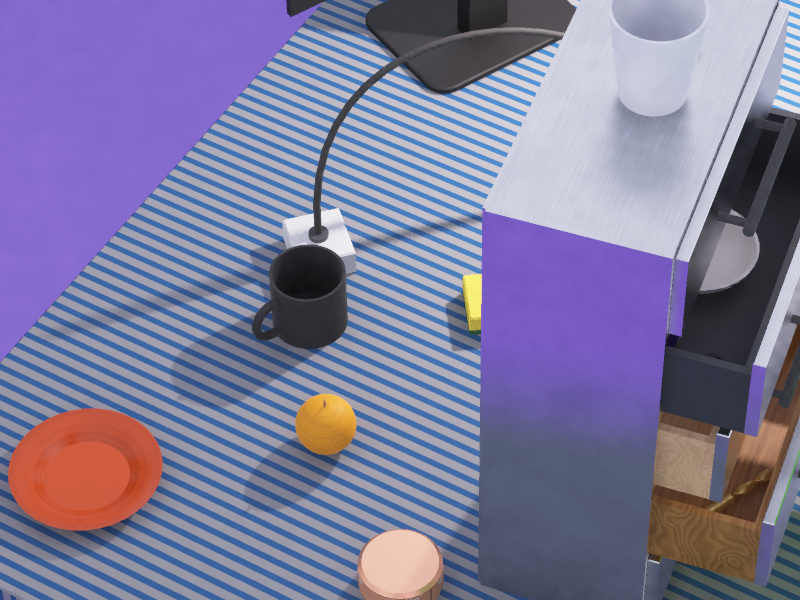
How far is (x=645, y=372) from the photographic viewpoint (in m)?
2.41

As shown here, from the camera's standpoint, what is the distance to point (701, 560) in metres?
2.60

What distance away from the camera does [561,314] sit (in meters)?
2.39

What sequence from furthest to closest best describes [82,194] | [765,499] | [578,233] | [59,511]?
[82,194] > [59,511] > [765,499] > [578,233]

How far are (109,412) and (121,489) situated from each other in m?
0.09

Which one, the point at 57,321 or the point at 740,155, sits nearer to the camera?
the point at 740,155

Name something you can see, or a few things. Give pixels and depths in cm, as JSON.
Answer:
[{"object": "plate", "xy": [85, 469], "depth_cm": 283.6}, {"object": "can", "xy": [400, 567], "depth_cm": 270.9}]

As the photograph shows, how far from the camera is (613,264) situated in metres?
2.32

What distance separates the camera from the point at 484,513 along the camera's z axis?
8.683 feet

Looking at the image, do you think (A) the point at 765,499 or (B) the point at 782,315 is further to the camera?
(A) the point at 765,499

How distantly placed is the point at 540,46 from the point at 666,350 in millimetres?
911

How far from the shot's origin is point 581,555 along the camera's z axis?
264.0 cm

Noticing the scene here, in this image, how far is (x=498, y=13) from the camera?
3245 millimetres

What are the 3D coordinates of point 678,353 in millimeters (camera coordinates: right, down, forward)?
(243, 47, 2397)

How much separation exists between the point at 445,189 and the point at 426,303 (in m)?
0.17

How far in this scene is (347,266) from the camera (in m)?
3.00

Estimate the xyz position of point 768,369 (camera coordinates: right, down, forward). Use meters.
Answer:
(0.320, 0.060, 2.384)

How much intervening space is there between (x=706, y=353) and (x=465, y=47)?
2.758 feet
